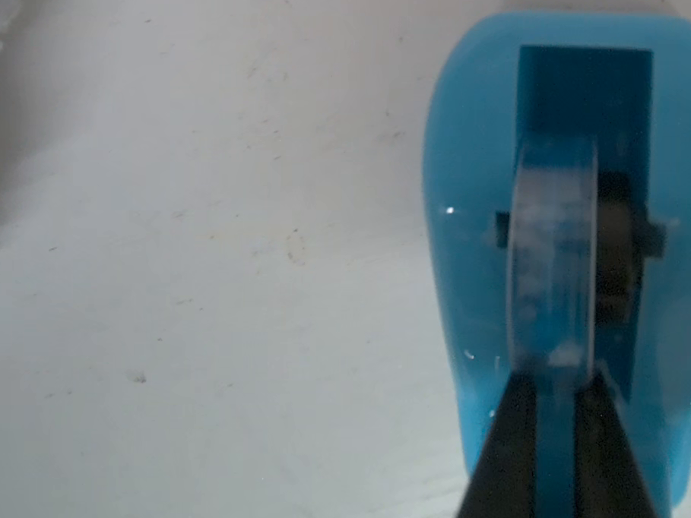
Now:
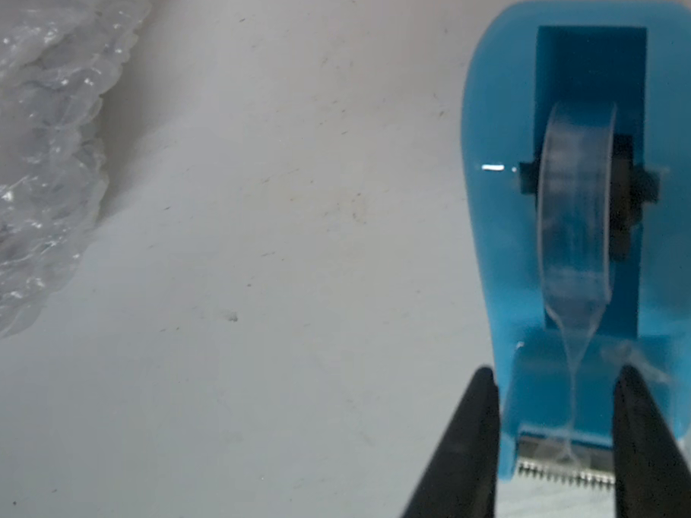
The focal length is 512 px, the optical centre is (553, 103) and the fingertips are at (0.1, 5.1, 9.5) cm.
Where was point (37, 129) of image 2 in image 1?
out of view
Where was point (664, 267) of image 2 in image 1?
[666, 333]
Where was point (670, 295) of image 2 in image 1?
[671, 365]
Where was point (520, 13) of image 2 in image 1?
[497, 28]
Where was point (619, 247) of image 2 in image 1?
[618, 313]
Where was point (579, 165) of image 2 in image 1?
[566, 216]
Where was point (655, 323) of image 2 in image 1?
[652, 393]
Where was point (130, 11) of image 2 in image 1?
out of view
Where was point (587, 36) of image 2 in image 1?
[574, 55]
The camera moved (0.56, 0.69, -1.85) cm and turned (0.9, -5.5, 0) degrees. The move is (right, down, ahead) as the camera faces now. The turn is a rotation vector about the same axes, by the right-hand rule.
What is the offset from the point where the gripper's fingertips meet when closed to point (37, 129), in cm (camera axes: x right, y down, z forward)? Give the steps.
Same point in image 1: out of view, so can't triangulate
Depth ~ 12.9 cm
Right of the camera = (x - centre x) * depth / focal length = (37 - 553) * 12.9 / 512 = -13.0 cm
Down from the camera = (y - centre y) * depth / focal length = (129 - 103) * 12.9 / 512 = 0.7 cm
From the fingertips = (right, down, depth) - fingertips = (-13.0, 0.7, 12.9) - (0.1, 5.1, 9.5) = (-13.1, -4.4, 3.4) cm
Between the fingers? no
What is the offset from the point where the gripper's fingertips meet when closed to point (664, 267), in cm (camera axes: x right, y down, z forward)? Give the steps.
Same point in image 1: (666, 333)
Lens distortion: small
With the camera's turn undone = (666, 333) rotated by (-0.9, 5.5, 0) degrees = (720, 349)
Shift in y = 349 - 267 = 82 px
Pixels from centre = 349 - 103 = 246 px
Depth = (focal length * move down - pixels from centre * move ahead) / shift = (512 * 0.69 - 246 * (-1.85)) / 82 = (353.28 - (-455.1)) / 82 = 808.38 / 82 = 9.9 cm
Right of the camera ~ 2.1 cm
Down from the camera ~ 3.0 cm
From the fingertips = (right, down, depth) - fingertips = (2.1, 3.0, 9.9) - (0.1, 5.1, 9.5) = (2.0, -2.1, 0.4) cm
Between the fingers? maybe
